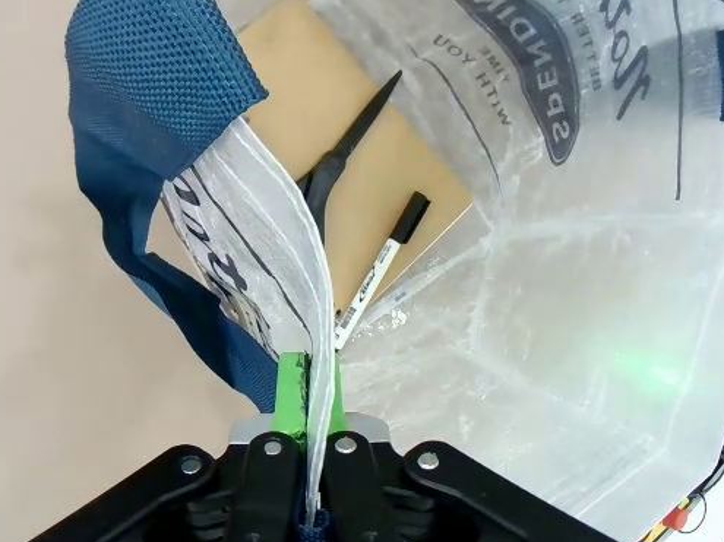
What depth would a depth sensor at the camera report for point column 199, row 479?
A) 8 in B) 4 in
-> B
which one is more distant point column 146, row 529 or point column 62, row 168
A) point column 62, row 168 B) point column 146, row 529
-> A
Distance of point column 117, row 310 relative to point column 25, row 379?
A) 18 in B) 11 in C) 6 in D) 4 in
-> D
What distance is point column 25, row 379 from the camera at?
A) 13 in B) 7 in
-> A
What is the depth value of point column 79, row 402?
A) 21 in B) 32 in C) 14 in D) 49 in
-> C
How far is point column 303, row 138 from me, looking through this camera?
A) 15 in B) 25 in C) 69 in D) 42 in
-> A
